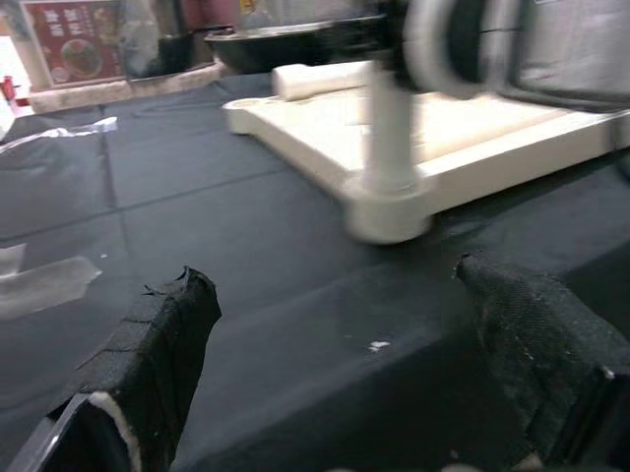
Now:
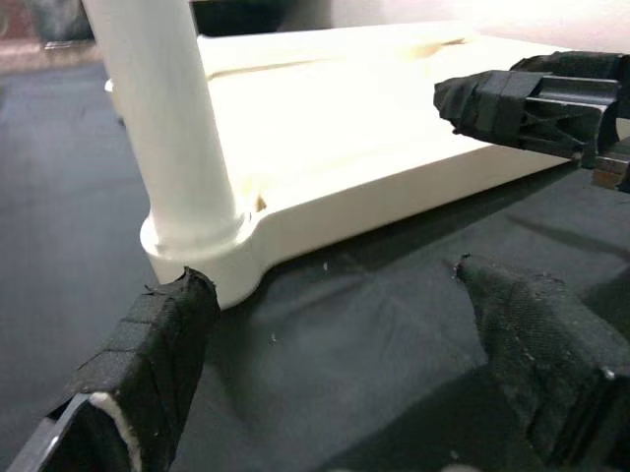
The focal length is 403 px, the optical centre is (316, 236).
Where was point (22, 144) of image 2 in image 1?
[163, 149]
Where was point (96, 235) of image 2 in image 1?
[264, 204]
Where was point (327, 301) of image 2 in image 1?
[461, 235]
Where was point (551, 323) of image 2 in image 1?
on the gripper
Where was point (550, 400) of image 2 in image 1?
on the gripper
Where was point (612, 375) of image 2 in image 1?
on the gripper
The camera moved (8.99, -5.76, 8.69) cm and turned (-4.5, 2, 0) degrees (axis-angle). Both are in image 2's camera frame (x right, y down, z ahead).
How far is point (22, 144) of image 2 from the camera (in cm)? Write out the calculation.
Same point in image 1: (163, 149)
Lens distortion: small
Corrected for the turn = (163, 149) rotated by (4.5, -2, 0) degrees = (143, 114)
Disparity in x = 143 - 22 = 121 px
Pixels from centre = 143 - 316 = -173 px
Depth = (focal length · move right - pixels from centre · move ahead) / disparity = (403 · 8.99 - (-173) · 8.69) / 121 = (3622.97 - (-1503.37)) / 121 = 5126.34 / 121 = 42.4 cm
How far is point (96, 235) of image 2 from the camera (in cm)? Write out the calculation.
Same point in image 1: (264, 204)
Lens distortion: small
Corrected for the turn = (264, 204) rotated by (4.5, -2, 0) degrees = (249, 172)
Disparity in x = 249 - 96 = 153 px
Pixels from centre = 249 - 316 = -67 px
Depth = (focal length · move right - pixels from centre · move ahead) / disparity = (403 · 8.99 - (-67) · 8.69) / 153 = (3622.97 - (-582.23)) / 153 = 4205.2 / 153 = 27.5 cm
